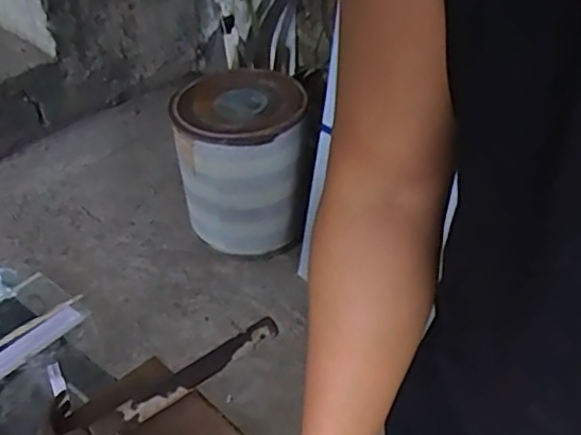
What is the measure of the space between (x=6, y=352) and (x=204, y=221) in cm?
109.6

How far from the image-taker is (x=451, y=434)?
48.8 cm

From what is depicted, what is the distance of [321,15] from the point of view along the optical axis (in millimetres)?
2226

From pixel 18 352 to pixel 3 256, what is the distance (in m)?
1.50

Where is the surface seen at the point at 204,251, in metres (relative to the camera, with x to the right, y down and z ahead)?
(-0.274, 0.110, 2.020)

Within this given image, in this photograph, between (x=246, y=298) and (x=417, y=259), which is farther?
(x=246, y=298)

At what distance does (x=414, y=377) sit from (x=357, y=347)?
2.76 inches

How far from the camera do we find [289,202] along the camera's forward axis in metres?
1.89

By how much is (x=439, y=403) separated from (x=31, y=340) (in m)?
0.49

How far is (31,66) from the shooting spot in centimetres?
231.7

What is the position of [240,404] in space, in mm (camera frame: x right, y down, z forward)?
(-127, 479, 1611)

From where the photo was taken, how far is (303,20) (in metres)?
2.31

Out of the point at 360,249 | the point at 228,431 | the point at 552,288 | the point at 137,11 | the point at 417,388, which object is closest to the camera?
the point at 552,288

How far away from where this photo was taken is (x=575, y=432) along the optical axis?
1.141ft

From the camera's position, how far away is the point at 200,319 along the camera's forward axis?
178.1 cm

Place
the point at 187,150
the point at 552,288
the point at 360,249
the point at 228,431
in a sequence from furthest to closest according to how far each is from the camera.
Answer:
the point at 187,150 > the point at 228,431 > the point at 360,249 > the point at 552,288

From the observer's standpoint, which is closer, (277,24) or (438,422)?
(438,422)

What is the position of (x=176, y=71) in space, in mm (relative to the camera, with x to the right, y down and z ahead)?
(-513, -658, 2873)

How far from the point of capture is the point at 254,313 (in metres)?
1.81

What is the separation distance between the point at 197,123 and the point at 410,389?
4.706ft

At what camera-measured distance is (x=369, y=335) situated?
43.6cm

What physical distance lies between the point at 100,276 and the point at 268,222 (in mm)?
530

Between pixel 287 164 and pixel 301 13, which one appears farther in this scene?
pixel 301 13
